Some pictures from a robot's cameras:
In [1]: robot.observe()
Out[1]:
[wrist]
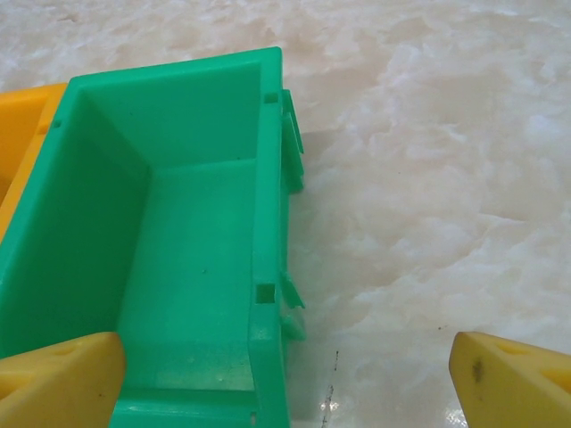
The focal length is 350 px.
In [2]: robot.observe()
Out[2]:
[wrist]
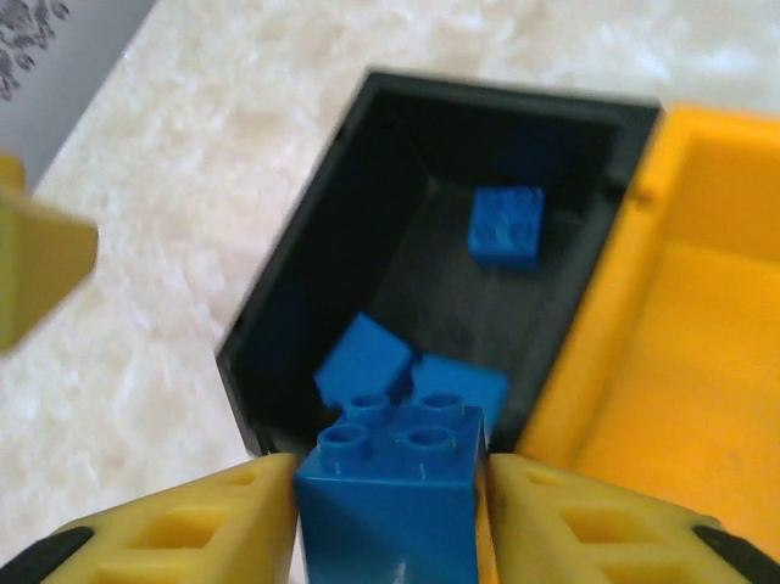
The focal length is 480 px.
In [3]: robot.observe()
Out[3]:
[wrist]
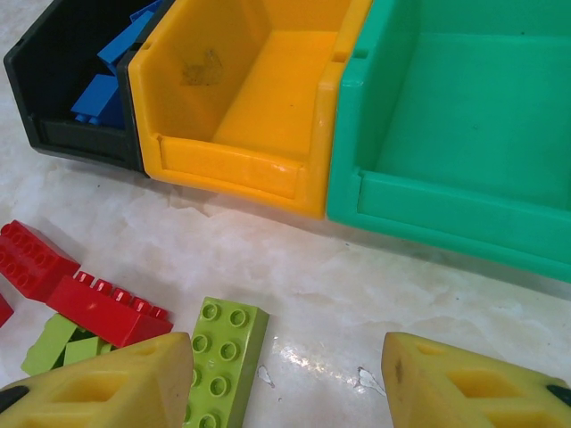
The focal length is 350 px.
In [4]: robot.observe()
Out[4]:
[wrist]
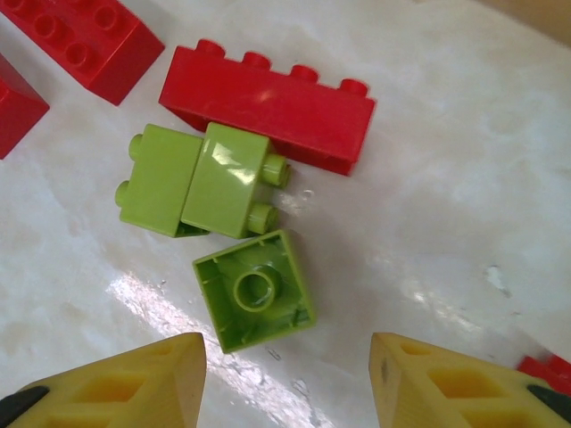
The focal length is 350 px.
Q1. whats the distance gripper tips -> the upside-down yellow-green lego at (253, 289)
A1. 3.4 centimetres

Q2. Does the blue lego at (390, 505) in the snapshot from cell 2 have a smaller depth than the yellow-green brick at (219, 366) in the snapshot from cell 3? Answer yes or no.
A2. yes

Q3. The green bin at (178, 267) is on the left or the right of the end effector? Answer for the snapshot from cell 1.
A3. left

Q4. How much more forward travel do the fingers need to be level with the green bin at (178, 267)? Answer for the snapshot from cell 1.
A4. 11.0 centimetres

